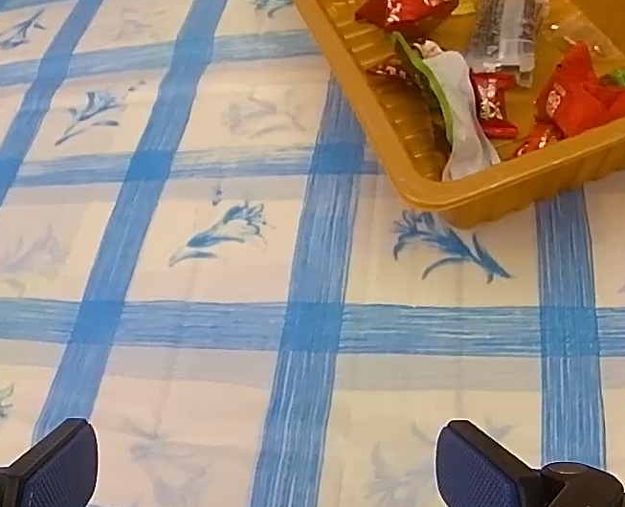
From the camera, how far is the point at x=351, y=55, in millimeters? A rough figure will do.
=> The depth is 359 mm.
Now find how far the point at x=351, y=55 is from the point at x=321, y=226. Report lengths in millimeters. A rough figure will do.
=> They're about 91 mm apart.
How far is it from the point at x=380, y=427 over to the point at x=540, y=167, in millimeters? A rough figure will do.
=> About 131 mm apart.
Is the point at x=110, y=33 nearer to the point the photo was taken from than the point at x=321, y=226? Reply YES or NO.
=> NO
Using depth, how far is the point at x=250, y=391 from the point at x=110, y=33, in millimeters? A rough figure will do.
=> The distance is about 339 mm.
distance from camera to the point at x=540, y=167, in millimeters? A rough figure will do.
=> The depth is 294 mm.
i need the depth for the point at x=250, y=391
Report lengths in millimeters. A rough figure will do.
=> Estimated at 326 mm.
